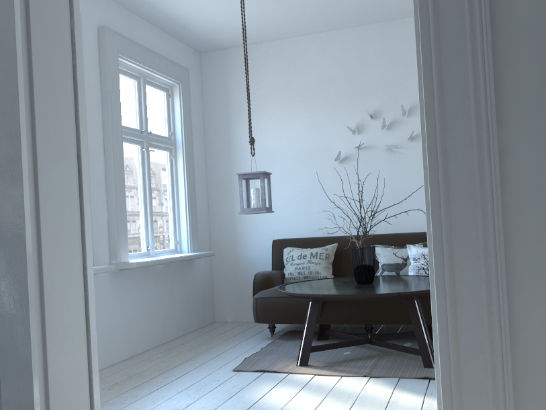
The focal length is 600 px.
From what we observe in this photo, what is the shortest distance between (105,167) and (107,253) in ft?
2.12

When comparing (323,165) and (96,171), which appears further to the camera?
(323,165)

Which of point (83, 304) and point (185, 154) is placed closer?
point (83, 304)

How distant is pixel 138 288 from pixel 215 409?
72.5 inches

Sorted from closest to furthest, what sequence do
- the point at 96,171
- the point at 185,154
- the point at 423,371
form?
the point at 423,371
the point at 96,171
the point at 185,154

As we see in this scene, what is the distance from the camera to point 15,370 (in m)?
1.95

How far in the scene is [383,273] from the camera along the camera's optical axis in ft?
16.8

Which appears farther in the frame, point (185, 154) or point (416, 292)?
point (185, 154)

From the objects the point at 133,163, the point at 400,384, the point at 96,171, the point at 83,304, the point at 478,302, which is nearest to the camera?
the point at 478,302

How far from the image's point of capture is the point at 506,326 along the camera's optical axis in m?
1.53

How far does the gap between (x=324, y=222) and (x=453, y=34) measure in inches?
168

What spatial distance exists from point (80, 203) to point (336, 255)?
3488mm

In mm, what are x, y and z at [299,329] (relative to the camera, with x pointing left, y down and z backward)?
(-239, 1143, -5450)

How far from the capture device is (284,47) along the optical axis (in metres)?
5.96

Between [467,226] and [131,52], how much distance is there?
384 centimetres

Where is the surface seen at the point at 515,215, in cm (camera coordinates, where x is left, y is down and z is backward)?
(-63, 3, -158)

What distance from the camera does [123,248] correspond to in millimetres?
4475

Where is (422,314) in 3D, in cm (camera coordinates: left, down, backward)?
(-97, 71, -390)

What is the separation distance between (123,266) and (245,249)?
6.21ft

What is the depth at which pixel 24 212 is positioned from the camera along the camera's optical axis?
1960 millimetres

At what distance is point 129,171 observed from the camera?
4912 mm

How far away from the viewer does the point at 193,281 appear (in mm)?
5733

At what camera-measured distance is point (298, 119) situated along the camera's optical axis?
590 cm
